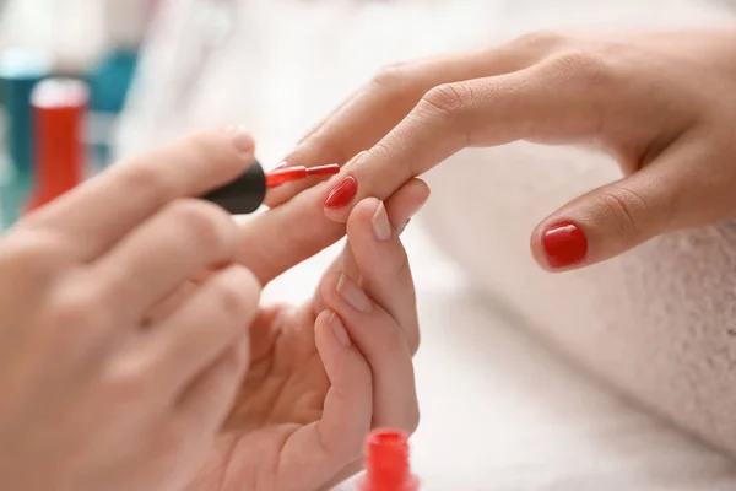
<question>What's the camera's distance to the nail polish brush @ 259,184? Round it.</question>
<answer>The camera is 38cm from the nail polish brush @ 259,184.</answer>
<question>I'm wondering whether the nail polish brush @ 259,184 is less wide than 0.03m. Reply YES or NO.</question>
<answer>YES</answer>
